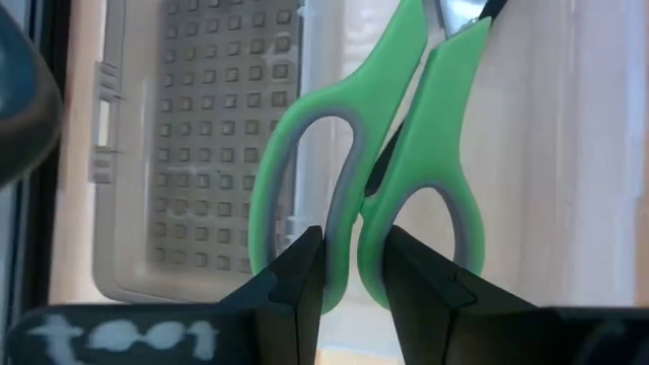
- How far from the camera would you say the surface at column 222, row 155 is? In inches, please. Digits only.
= 8.1
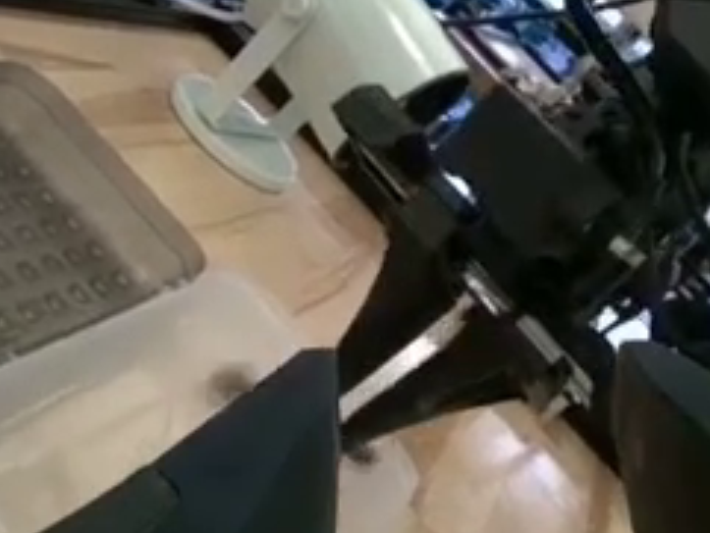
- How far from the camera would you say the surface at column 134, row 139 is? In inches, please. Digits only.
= 21.9
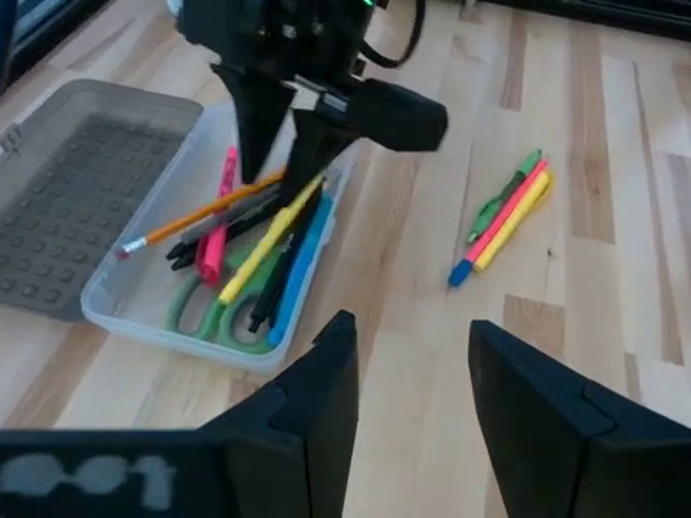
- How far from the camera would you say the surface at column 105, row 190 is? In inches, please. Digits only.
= 15.5
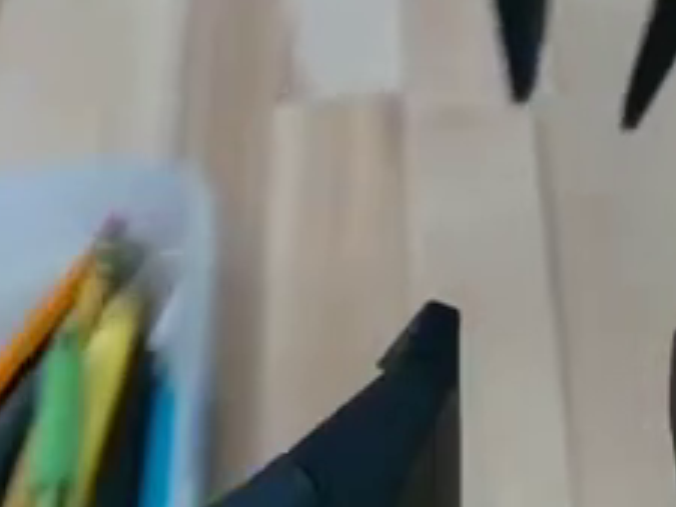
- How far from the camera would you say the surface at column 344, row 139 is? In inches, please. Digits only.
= 13.1
